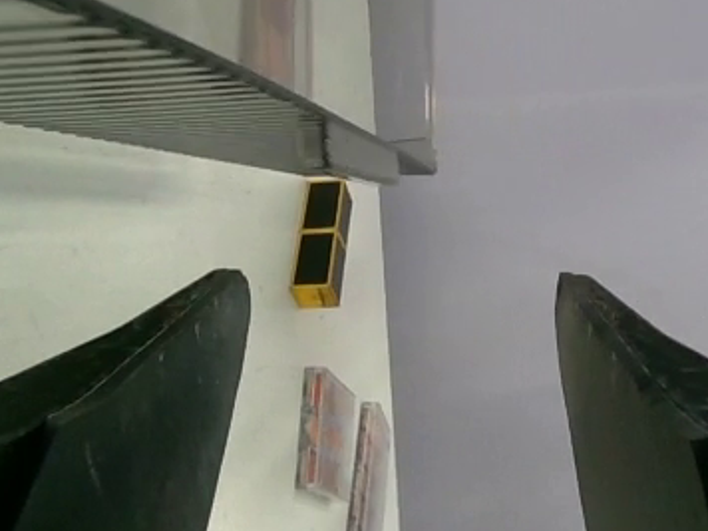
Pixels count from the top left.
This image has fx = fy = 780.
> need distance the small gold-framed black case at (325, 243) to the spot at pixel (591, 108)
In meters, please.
I'd say 0.361 meters.
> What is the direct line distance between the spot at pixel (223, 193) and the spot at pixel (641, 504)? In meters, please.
Roughly 0.277 meters in a straight line.
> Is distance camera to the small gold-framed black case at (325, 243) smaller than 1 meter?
Yes.
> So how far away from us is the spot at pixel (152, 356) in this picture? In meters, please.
0.106 meters.
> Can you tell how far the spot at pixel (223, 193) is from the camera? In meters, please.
Approximately 0.345 meters.
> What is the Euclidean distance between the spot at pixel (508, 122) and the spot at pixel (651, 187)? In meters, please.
Best guess: 0.142 meters.
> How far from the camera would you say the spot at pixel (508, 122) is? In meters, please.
About 0.702 meters from the camera.
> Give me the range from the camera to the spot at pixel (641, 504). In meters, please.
I'd estimate 0.090 meters.
